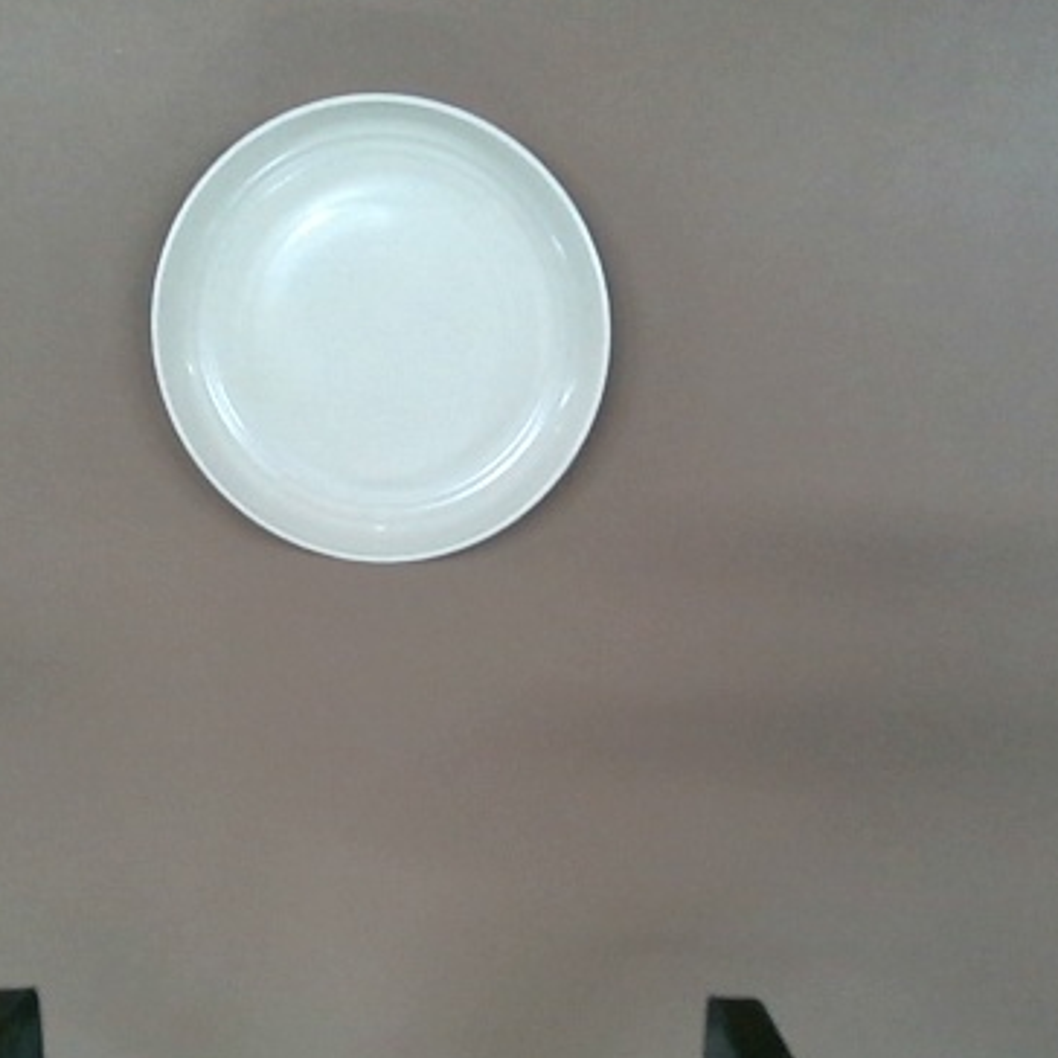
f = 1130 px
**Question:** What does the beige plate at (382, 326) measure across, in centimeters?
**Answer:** Approximately 19.9 centimeters.

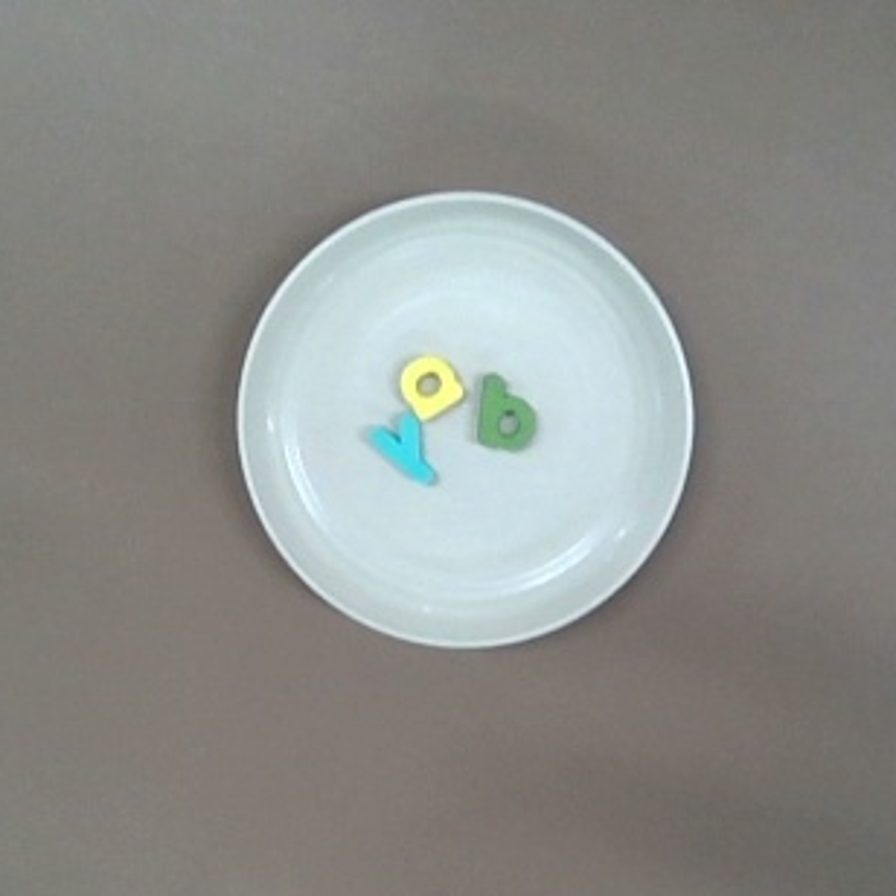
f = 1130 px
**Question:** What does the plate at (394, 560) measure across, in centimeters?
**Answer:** Approximately 19.8 centimeters.

